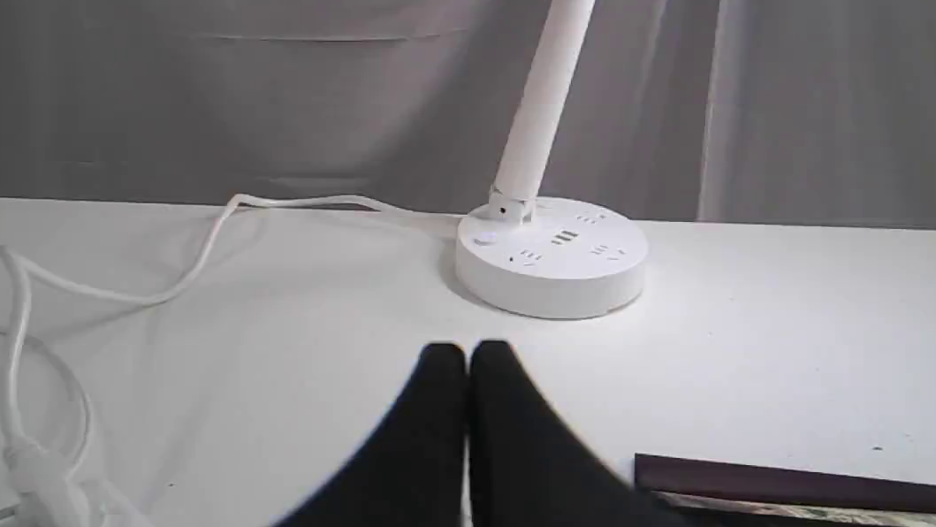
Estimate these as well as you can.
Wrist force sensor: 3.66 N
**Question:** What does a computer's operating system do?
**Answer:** It manages the computer's hardware and lets other programs run.

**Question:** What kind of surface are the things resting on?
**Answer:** They are on a smooth white surface, like a tabletop.

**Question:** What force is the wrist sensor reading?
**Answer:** 3.66 N

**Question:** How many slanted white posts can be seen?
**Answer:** There is one slanted white post.

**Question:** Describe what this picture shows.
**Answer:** A round white base with socket slots and a slanted white post sits on a white surface, with a white cable to the left, a dark flat object at the lower right and dark gripper fingers in front.

**Question:** how to center the jaws on the plug block at (51, 500)? left or right, up or down, how much
Give it in cm. Just the number. Count right and up as positive.
**Answer:** -16.0, -14.7

